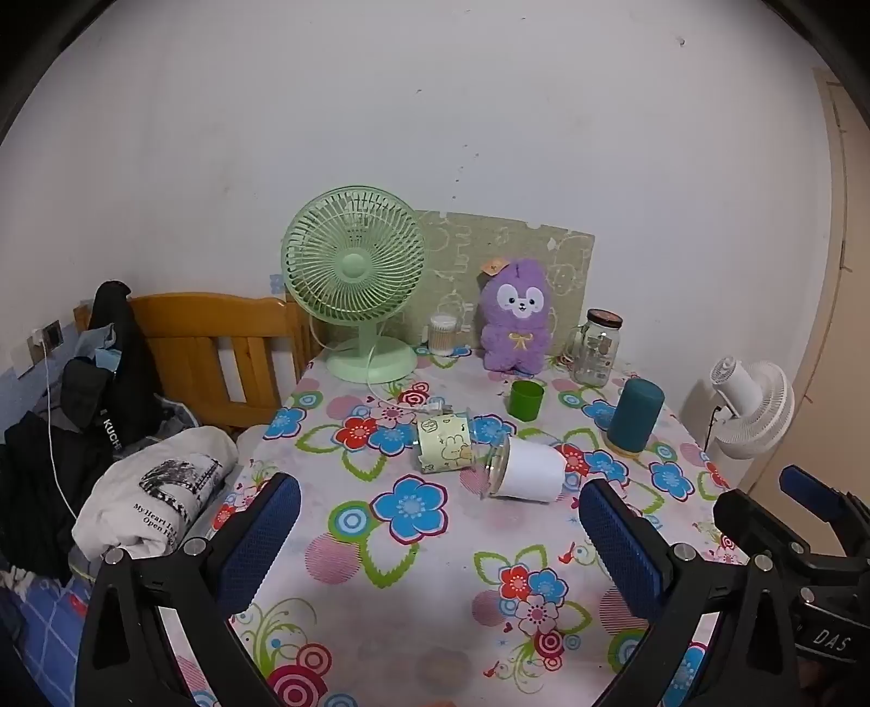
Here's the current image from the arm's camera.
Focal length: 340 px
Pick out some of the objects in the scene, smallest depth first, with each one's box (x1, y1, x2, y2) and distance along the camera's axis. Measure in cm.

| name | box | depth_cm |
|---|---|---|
| white cylindrical container | [489, 437, 567, 503] | 33.0 |
| cotton swab container | [412, 409, 484, 473] | 36.8 |
| teal cylinder | [606, 378, 664, 454] | 39.4 |
| green electric fan | [282, 186, 425, 383] | 42.0 |
| green cup | [507, 380, 544, 422] | 48.4 |
| glass jar | [571, 309, 623, 387] | 58.3 |
| purple plush toy | [480, 259, 551, 375] | 59.7 |
| wooden headboard | [130, 293, 320, 428] | 64.7 |
| cotton swab container | [428, 314, 458, 357] | 65.3 |

